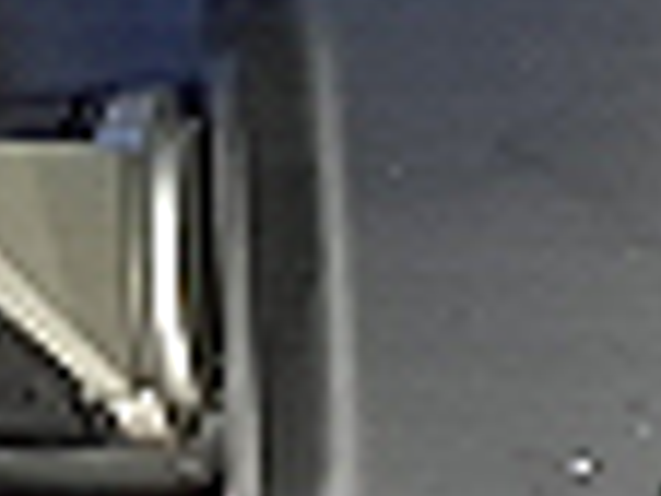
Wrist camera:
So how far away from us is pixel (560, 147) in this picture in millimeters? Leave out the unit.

384

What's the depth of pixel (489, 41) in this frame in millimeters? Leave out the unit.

389

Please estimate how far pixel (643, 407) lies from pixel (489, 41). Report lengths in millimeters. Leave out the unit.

129

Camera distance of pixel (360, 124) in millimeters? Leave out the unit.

389

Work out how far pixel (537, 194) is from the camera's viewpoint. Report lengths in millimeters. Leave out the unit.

383

